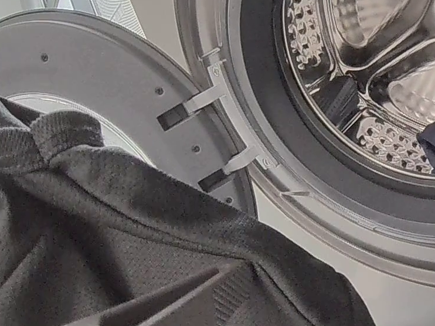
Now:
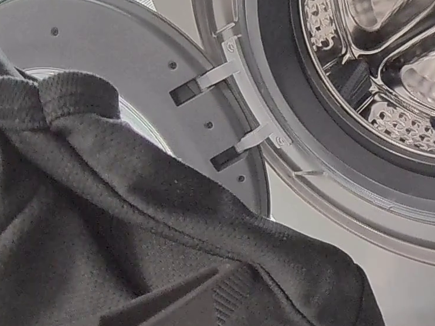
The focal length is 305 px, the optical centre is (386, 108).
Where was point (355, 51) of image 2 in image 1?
[343, 67]
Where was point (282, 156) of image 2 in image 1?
[270, 177]
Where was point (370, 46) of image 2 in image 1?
[357, 62]
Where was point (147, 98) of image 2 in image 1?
[135, 123]
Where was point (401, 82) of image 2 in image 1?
[389, 98]
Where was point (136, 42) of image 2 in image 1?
[124, 68]
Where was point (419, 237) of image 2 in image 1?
[405, 255]
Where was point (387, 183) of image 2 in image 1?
[372, 203]
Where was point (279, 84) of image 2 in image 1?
[264, 108]
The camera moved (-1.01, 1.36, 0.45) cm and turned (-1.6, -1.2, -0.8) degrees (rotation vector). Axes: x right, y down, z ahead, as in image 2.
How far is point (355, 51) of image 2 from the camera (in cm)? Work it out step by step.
Same point in image 1: (343, 67)
Lens distortion: small
Without the rotation = (343, 67) rotated by (1.6, 1.2, 0.8) degrees = (350, 58)
Shift in y = 58 - 51 = 7 px, too small to triangulate
Depth: about 57.7 cm
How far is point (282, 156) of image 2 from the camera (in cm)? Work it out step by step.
Same point in image 1: (270, 177)
Lens distortion: too large to triangulate
Depth: about 34.3 cm
